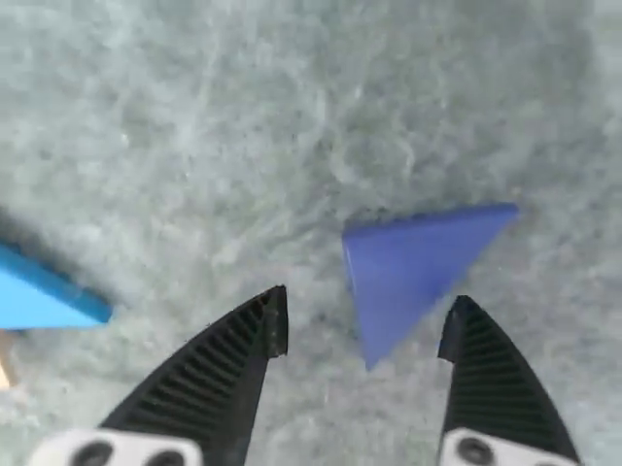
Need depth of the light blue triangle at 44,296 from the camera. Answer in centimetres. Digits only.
13.7

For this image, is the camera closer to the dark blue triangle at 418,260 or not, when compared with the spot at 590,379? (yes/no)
Yes

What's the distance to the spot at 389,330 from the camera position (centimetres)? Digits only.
13.9

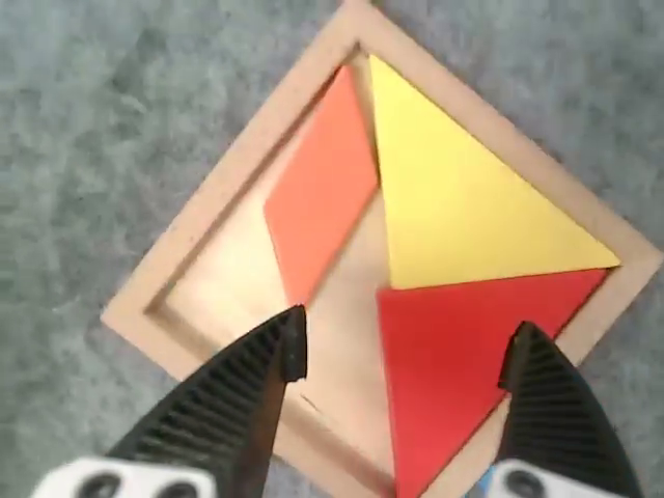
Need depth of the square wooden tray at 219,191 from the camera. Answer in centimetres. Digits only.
14.5

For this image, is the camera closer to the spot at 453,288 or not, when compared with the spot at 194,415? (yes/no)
No

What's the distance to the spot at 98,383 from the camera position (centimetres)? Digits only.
15.4

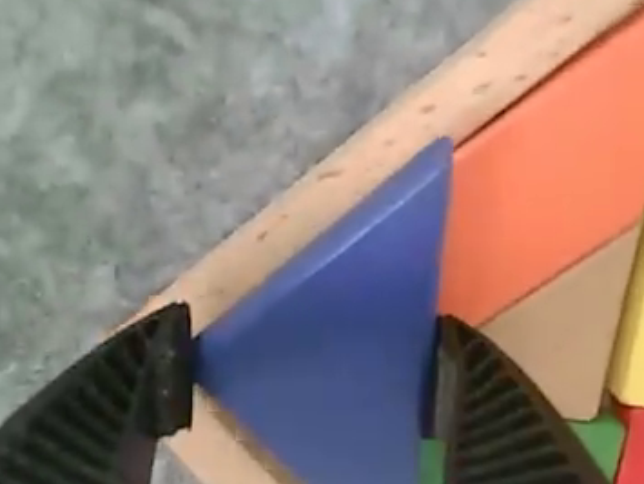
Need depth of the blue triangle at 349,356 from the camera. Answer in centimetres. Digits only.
12.4

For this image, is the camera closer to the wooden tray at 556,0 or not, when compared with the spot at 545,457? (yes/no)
No

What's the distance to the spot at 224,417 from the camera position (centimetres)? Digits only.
14.0

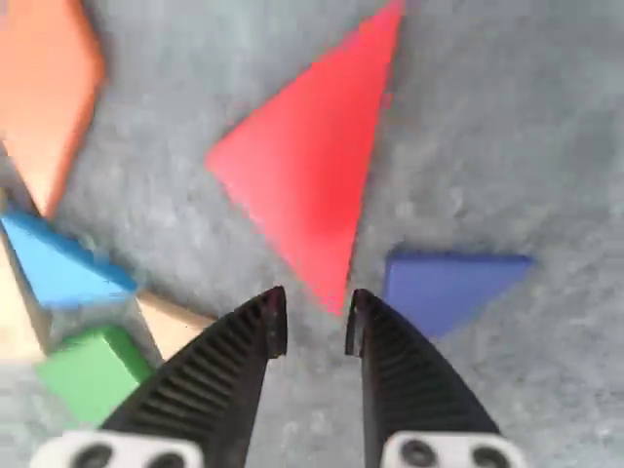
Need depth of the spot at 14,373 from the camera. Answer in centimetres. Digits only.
18.2

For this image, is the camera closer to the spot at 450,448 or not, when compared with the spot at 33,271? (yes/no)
Yes

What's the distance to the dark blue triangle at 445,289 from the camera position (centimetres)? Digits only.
15.4

